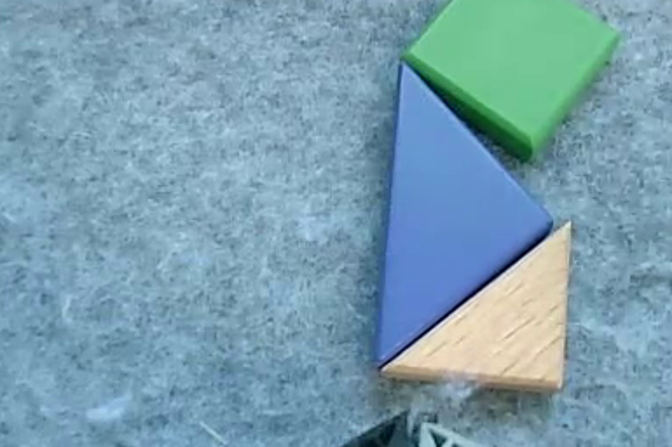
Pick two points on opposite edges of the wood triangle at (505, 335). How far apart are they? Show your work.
Physical size: about 2.3 cm
Edge pixels: (474, 296), (548, 389)
Apparent size = sqrt((548 - 474)^2 + (389 - 296)^2) = 119 px
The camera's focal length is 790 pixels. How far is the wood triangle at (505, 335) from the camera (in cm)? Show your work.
Distance from the camera = focal length * physical size / apparent size = 790 * 2.3 / 119 = 15.3 cm
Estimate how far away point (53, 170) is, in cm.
15.7
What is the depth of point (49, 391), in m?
0.149
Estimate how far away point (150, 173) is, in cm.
15.9
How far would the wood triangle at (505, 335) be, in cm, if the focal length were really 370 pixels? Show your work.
Distance from the camera = focal length * physical size / apparent size = 370 * 2.3 / 119 = 7.2 cm
